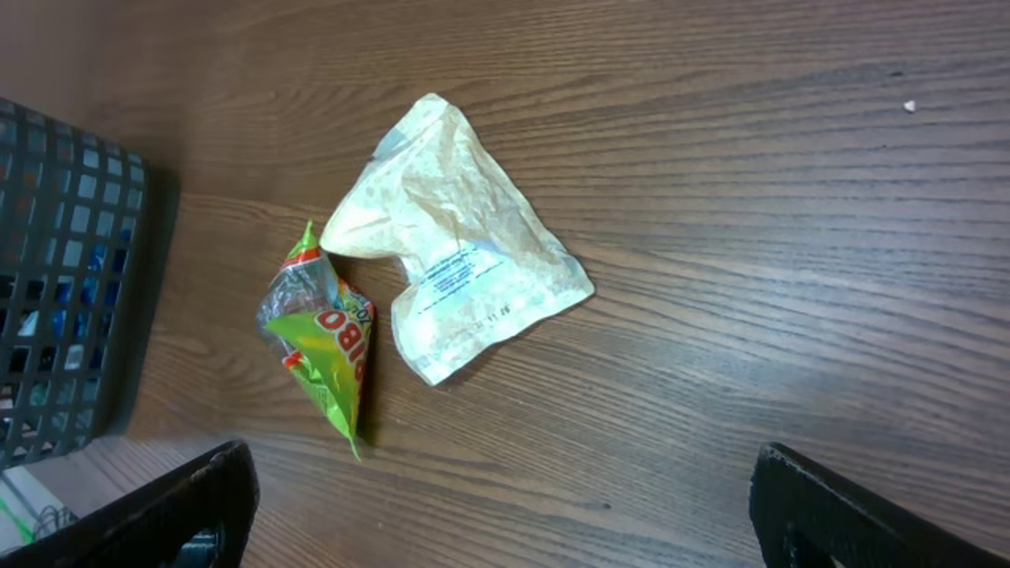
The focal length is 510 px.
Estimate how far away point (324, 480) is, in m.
0.438
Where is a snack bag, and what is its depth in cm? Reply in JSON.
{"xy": [313, 316], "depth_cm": 38.7}
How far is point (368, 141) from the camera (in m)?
0.464
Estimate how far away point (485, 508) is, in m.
0.359
